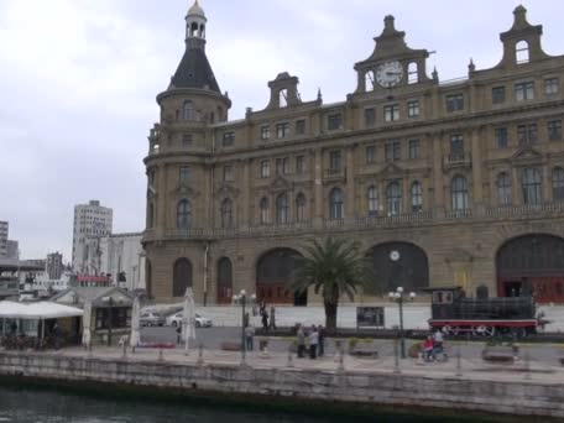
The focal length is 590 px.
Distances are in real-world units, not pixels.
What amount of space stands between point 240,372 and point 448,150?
1313 inches

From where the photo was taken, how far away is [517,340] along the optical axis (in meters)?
31.6

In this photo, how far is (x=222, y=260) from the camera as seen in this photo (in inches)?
2494

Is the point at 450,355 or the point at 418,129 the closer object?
the point at 450,355

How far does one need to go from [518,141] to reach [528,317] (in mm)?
20450

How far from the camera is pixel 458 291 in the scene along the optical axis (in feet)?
123

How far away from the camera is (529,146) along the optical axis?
160 feet

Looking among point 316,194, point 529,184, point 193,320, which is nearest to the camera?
point 193,320

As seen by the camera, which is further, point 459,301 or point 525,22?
point 525,22

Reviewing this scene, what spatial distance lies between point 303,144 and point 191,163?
1340 centimetres

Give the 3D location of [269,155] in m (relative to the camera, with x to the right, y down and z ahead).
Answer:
(-1.33, -5.85, 61.98)

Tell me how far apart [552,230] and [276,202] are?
1054 inches

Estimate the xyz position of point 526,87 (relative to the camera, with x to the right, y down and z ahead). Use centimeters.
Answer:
(2086, -1062, 4975)

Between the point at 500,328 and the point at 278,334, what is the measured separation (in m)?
13.9

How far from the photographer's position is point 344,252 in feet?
131

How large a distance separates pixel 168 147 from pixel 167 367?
40935 mm

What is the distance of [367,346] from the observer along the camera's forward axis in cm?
3198

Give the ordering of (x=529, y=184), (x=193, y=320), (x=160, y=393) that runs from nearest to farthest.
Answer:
(x=160, y=393)
(x=193, y=320)
(x=529, y=184)

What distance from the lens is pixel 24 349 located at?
34.9 meters

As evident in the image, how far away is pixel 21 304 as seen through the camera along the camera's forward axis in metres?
36.0

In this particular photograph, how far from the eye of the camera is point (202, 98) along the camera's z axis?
67144mm

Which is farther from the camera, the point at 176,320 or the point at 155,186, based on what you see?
the point at 155,186

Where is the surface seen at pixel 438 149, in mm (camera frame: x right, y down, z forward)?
(14028, -5605, 52660)
